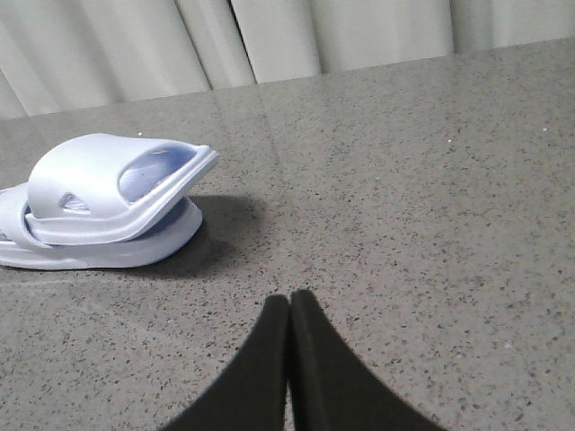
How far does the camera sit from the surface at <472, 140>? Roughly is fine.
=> 37 cm
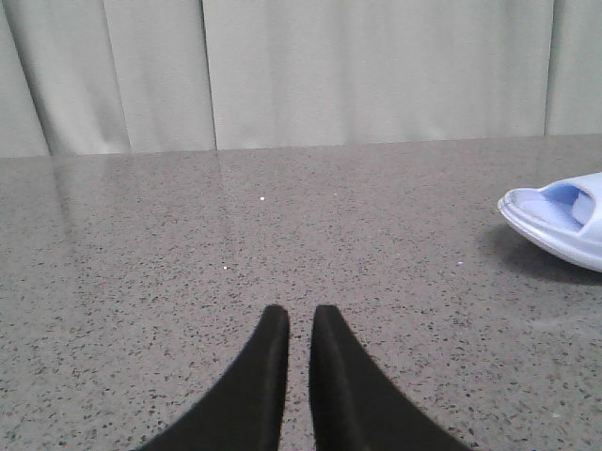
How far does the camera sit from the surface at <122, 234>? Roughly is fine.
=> 40 cm
